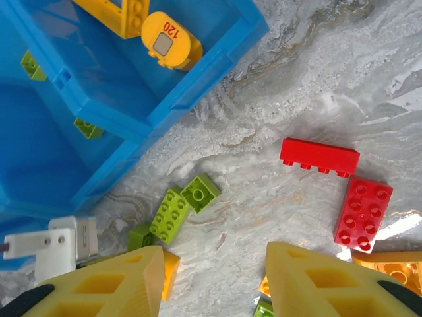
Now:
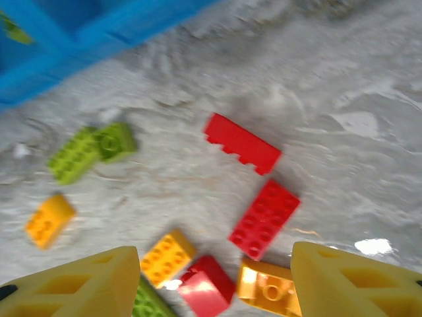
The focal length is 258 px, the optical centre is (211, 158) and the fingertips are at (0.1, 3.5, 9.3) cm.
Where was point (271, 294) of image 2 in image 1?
[401, 278]
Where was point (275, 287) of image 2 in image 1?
[399, 272]
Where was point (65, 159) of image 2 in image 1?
[165, 220]
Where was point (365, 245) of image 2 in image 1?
out of view
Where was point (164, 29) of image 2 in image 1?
[212, 85]
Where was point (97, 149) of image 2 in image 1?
[187, 203]
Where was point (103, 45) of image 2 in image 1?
[170, 118]
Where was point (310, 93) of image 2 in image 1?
[360, 90]
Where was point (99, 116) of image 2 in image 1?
[177, 174]
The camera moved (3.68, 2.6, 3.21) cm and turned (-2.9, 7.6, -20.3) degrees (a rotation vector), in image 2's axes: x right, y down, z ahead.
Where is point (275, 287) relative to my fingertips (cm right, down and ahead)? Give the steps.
Same point in image 1: (399, 272)
Lens distortion: small
Corrected for the turn = (399, 272) rotated by (2.9, -7.6, 20.3) degrees = (305, 296)
Shift in x = 305 - 275 = 30 px
Pixels from centre = 305 - 211 = 94 px
Depth = (focal length * move right - pixels from centre * move ahead) / shift = (258 * 3.68 - 94 * 3.21) / 30 = (949.44 - 301.74) / 30 = 647.7 / 30 = 21.6 cm
Right of the camera = (x - centre x) * depth / focal length = (275 - 211) * 21.6 / 258 = 5.4 cm
Down from the camera = (y - centre y) * depth / focal length = (287 - 158) * 21.6 / 258 = 10.8 cm
Offset = (right, down, depth) - fingertips = (5.4, 10.8, 21.6) - (0.1, 3.5, 9.3) = (5.3, 7.3, 12.3) cm
Is that point where the fingertips would close? no
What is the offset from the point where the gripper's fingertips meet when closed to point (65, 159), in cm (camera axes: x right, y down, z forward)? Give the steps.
Same point in image 1: (165, 220)
Lens distortion: small
Corrected for the turn = (165, 220) rotated by (2.9, -7.6, 20.3) degrees = (113, 182)
Shift in x = 113 - 65 = 48 px
Pixels from centre = 113 - 211 = -98 px
Depth = (focal length * move right - pixels from centre * move ahead) / shift = (258 * 3.68 - (-98) * 3.21) / 48 = (949.44 - (-314.58)) / 48 = 1264.02 / 48 = 26.3 cm
Right of the camera ~ -15.1 cm
Down from the camera ~ 0.1 cm
Offset = (right, down, depth) - fingertips = (-15.1, 0.1, 26.3) - (0.1, 3.5, 9.3) = (-15.2, -3.4, 17.0) cm
Is that point where the fingertips would close? no
